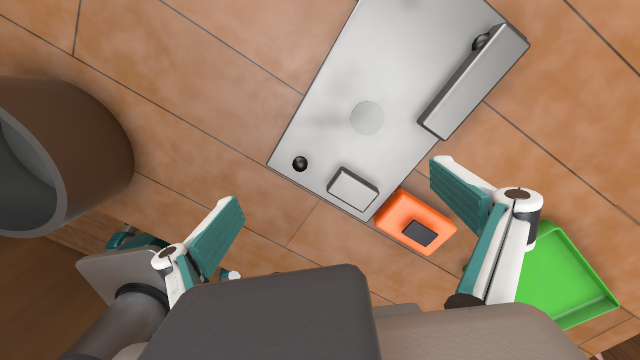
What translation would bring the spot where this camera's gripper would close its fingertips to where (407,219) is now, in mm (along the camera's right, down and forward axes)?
(145, 60, 226)

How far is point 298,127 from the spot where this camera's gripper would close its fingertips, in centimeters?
21.9

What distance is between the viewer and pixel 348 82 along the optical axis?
1.103 feet

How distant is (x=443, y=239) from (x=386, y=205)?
12.1cm

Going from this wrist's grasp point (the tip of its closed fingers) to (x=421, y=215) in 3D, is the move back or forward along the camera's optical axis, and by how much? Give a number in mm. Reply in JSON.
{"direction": "forward", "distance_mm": 221}

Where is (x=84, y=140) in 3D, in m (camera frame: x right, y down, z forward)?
(-0.334, -0.056, 0.323)

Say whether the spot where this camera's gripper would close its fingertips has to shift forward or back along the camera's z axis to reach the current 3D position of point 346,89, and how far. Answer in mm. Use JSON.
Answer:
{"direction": "forward", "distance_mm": 168}

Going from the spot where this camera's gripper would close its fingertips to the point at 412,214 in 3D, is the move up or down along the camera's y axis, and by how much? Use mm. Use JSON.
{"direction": "down", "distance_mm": 51}

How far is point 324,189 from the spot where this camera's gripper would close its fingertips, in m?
0.238

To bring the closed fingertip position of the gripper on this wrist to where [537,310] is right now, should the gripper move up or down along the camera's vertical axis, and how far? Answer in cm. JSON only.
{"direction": "down", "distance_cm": 1.6}

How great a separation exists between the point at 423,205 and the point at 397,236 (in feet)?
0.239

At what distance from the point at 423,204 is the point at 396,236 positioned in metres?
0.075

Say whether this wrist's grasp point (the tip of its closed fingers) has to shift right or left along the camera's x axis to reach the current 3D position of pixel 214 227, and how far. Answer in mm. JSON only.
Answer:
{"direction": "left", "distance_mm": 74}

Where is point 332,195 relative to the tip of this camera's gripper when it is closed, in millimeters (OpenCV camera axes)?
(14, 18, 217)

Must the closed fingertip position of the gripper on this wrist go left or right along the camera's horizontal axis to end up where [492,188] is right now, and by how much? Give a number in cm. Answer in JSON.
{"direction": "right", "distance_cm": 7.5}

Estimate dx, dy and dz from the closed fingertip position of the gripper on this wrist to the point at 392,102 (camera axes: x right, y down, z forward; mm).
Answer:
(102, -126, 172)

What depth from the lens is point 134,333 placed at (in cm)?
65.6

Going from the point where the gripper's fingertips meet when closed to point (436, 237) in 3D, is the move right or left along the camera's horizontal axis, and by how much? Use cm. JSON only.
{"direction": "right", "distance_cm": 19.2}

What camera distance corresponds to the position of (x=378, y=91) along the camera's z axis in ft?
1.114

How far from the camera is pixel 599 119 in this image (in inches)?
13.77
